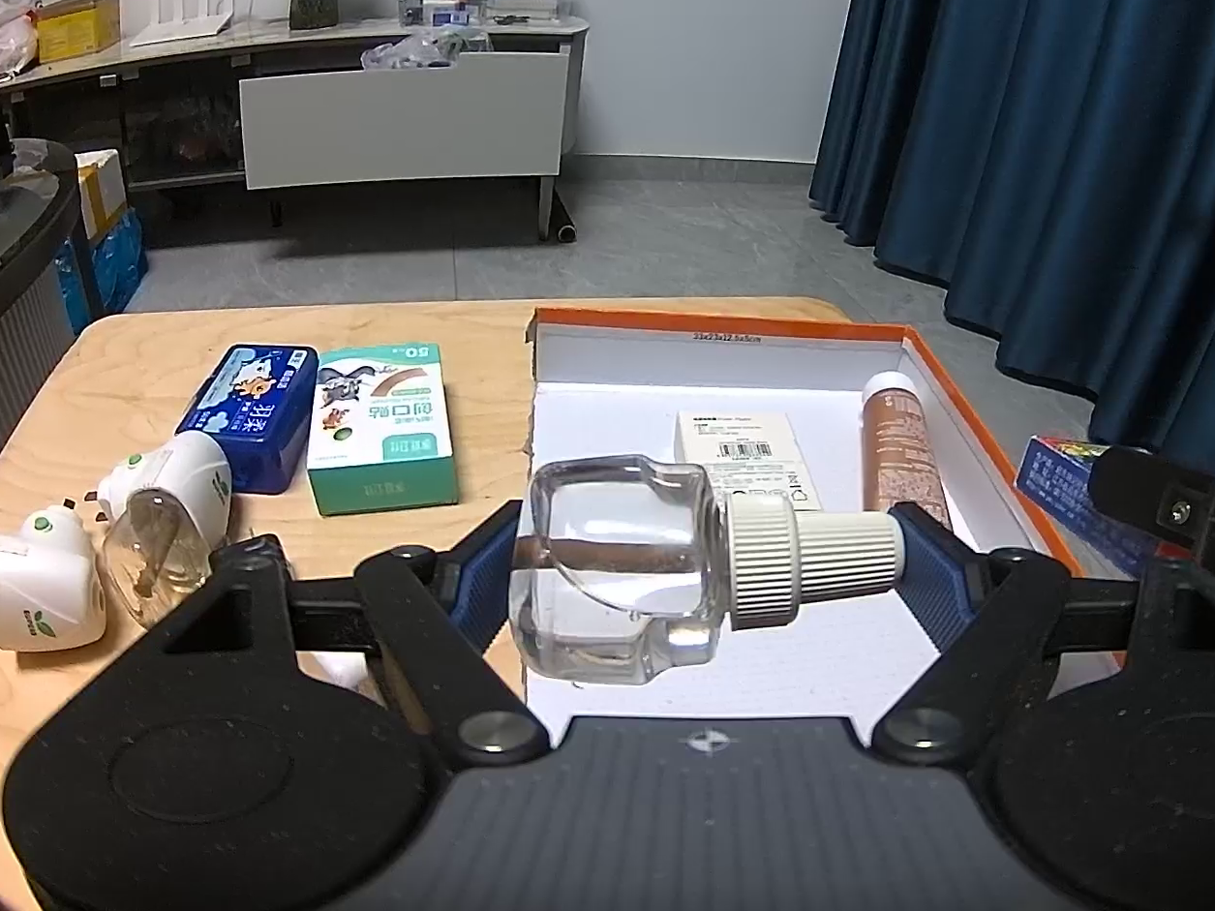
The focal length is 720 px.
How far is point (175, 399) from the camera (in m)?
0.351
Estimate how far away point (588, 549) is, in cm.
11.4
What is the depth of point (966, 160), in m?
1.461
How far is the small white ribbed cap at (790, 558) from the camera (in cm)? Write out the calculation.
Actual size ≈ 2.9 cm
Opposite edges: (729, 562), (902, 553)
Apparent size = √((902 − 729)² + (562 − 553)²) = 173 px
Distance = focal length × actual size / apparent size = 720 × 2.9 / 173 = 12.1 cm
